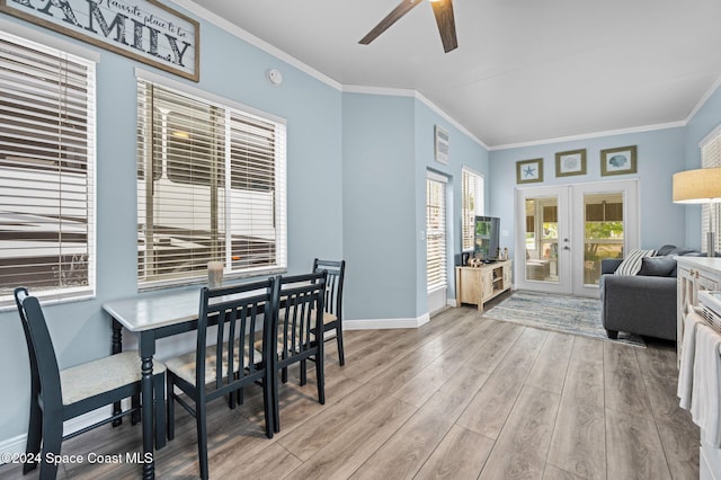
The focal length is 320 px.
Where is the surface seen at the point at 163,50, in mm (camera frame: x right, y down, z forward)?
(-1336, -1290, 2205)

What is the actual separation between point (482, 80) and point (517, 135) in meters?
2.46

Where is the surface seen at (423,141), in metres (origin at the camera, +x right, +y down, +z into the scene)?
(0.77, -1.21, 4.00)

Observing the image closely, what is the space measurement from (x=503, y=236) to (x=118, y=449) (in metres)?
6.23

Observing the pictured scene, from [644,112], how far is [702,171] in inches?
103

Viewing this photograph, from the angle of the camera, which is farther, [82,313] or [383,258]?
[383,258]

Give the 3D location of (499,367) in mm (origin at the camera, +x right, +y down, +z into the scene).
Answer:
(1192, 1096, 2781)

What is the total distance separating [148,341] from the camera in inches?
61.0

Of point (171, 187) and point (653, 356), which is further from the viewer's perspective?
point (653, 356)

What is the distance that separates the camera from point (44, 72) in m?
1.78

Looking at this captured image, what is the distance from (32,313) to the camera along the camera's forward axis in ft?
4.19

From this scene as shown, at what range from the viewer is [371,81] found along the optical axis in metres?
3.57

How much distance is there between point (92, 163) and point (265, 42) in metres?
1.72

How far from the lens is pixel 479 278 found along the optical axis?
4648 mm

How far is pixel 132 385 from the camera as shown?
157 cm

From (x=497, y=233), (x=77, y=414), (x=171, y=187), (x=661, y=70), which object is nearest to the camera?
(x=77, y=414)

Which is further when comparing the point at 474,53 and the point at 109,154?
the point at 474,53

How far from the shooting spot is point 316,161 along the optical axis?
131 inches

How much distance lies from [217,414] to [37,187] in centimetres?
166

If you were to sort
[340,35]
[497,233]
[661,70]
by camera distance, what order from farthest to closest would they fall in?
[497,233] > [661,70] > [340,35]

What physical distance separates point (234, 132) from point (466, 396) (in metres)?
2.71

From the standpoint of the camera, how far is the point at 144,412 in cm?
152

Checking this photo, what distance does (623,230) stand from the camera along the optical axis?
5.36 metres
